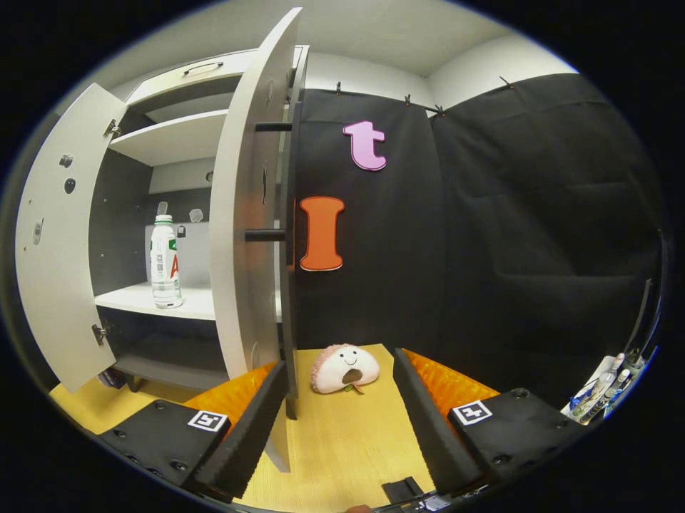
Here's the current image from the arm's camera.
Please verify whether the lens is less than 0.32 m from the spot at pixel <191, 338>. No.
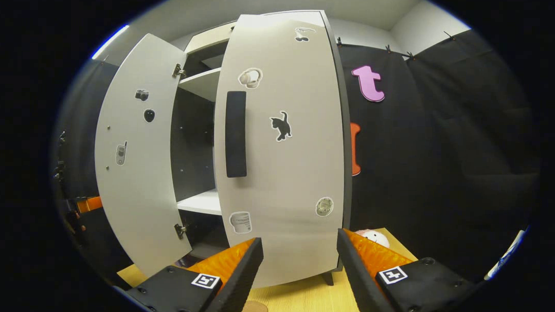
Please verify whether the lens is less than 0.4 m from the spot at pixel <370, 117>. No.
